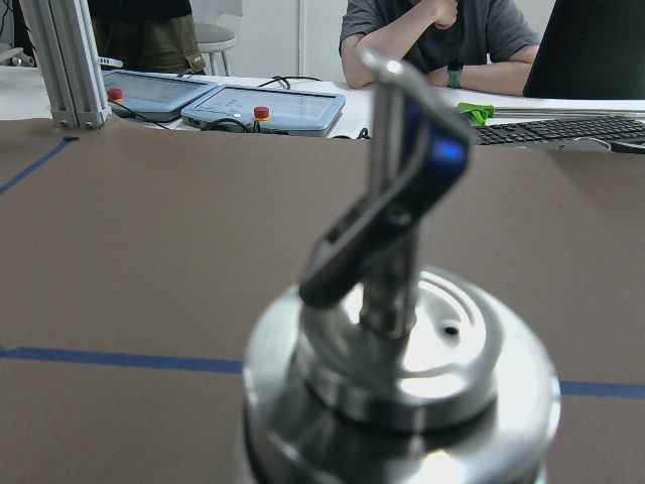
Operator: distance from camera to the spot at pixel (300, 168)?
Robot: I'd estimate 53.9 centimeters.
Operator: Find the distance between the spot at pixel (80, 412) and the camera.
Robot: About 25.9 centimeters from the camera.
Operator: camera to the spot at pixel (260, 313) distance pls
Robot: Maybe 33.4 centimeters.
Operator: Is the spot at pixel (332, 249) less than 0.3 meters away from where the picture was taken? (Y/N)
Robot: Y
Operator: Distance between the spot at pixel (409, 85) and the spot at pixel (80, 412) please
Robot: They're about 25.2 centimeters apart.
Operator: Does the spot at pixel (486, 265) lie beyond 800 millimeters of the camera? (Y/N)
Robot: N
